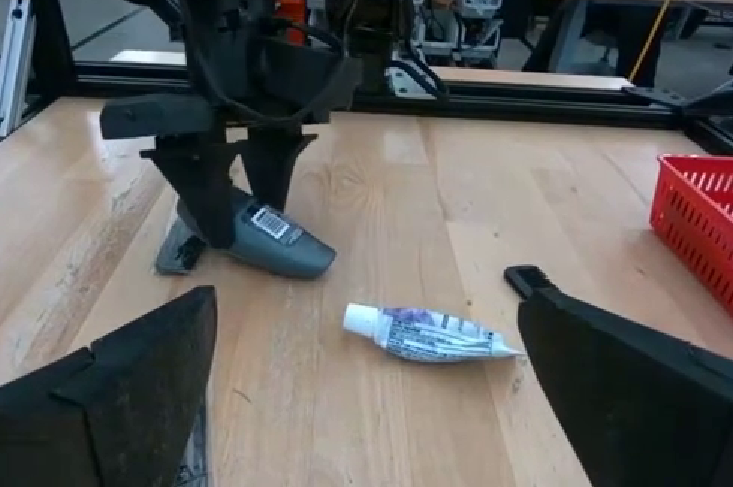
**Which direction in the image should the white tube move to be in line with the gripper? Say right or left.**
Left

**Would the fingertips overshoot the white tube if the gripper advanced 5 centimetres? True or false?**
False

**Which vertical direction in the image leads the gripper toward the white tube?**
Down

